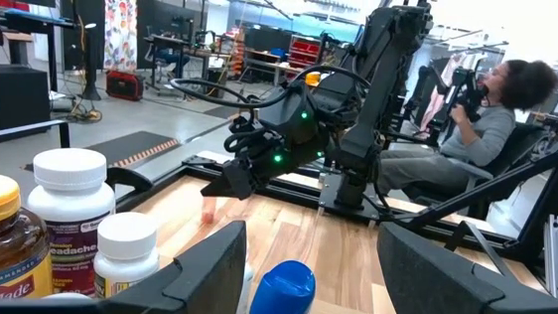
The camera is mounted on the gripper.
After exchanging the two side halves of this picture, would the right half contain the white bottle located at (126,258)?
Yes

If the white bottle located at (126,258) were shoved to the left across the picture, would it head toward the middle or the edge?
The edge

Dragging a cursor across the photo from the right edge to the left edge, which would it pass first, the blue-capped bottle located at (285,292) or the white cap located at (69,169)?
The blue-capped bottle

Suppose you trimmed away the left half of the picture. Would most of the white cap located at (69,169) remain?
No

Zoomed in at the bottom of this image and scrolling up, which of the white cap located at (69,169) or the white bottle located at (126,258) comes into view first?
The white bottle

